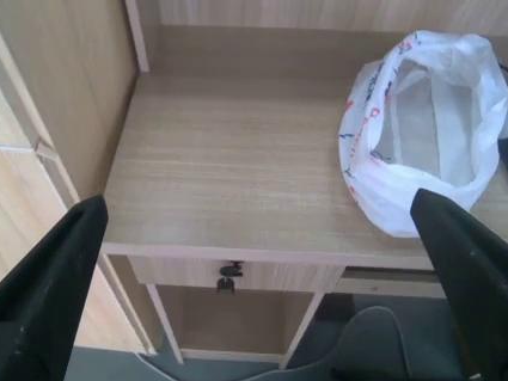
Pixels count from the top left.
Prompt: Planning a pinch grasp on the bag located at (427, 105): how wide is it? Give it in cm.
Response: 18.8 centimetres

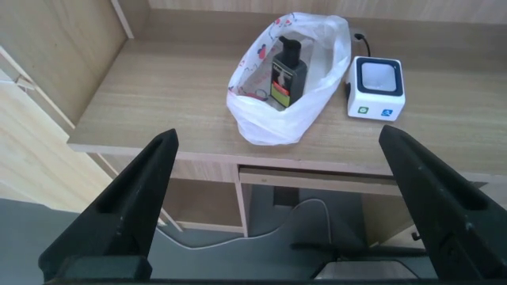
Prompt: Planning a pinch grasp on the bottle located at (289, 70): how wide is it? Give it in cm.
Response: 6.3 centimetres

